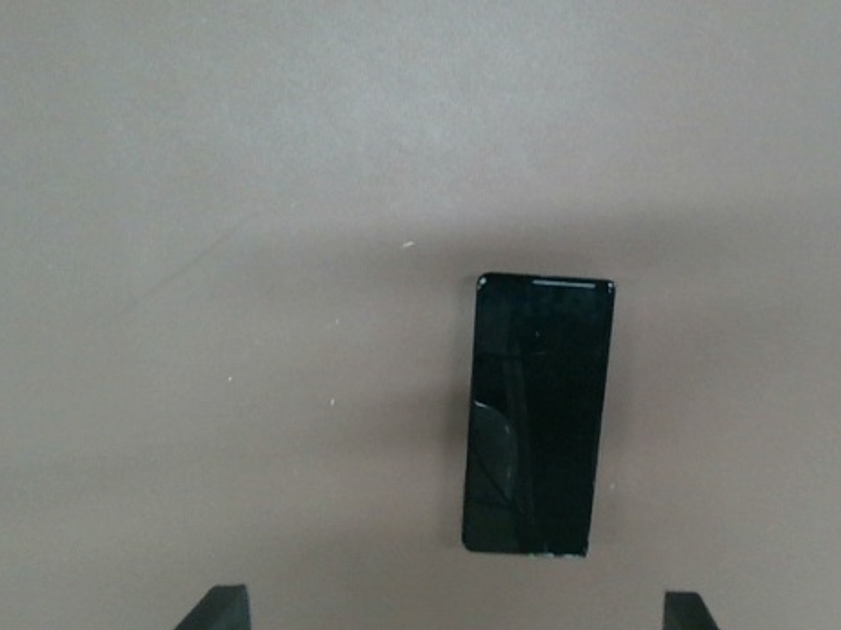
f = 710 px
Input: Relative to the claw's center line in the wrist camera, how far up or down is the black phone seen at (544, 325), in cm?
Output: 4.9 up
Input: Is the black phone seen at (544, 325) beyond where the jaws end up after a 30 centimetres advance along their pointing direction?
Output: No.
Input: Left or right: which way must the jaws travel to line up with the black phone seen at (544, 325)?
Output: right
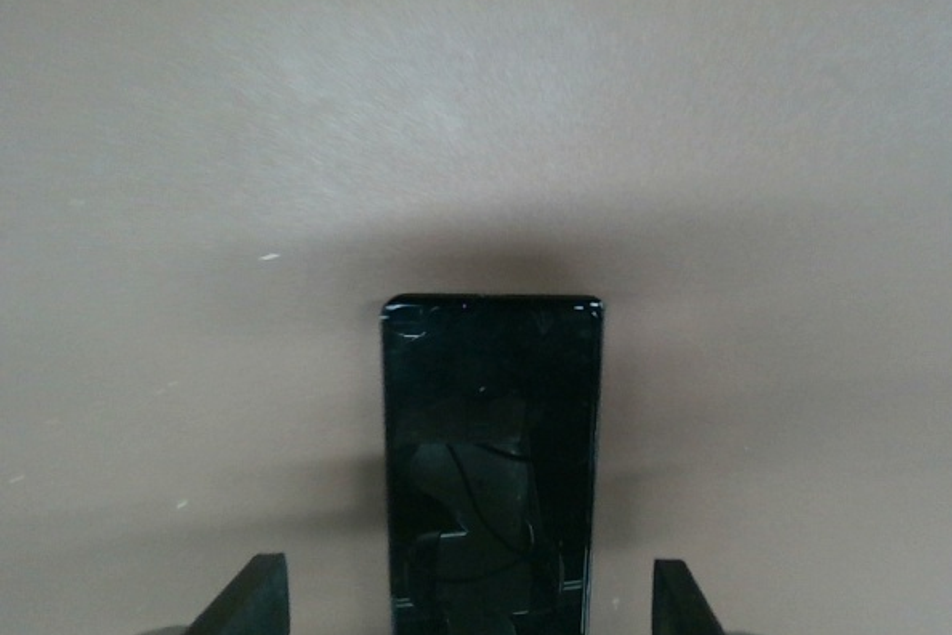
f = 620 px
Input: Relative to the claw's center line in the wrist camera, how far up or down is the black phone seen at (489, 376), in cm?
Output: 4.6 up
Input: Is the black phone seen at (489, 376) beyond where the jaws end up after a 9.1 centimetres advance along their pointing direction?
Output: No.
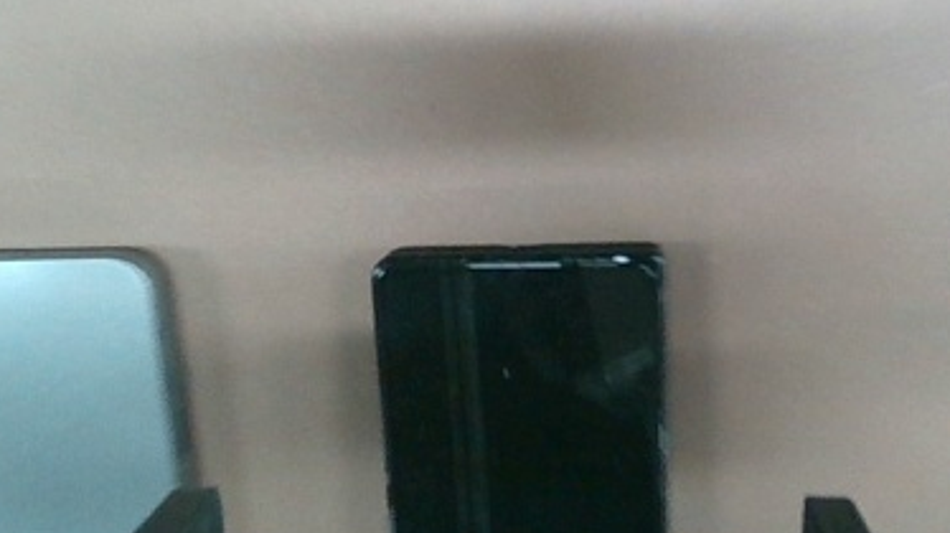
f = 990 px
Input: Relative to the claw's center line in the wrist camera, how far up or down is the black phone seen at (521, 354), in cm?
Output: 0.6 up
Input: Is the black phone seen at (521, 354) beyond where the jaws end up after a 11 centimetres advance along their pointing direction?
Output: No.
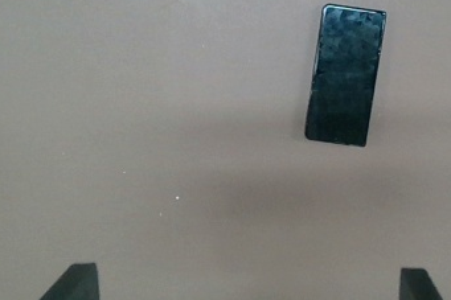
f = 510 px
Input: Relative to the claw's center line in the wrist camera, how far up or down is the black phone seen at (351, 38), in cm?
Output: 7.2 up
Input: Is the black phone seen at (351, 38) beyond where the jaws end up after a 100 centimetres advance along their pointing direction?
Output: No.
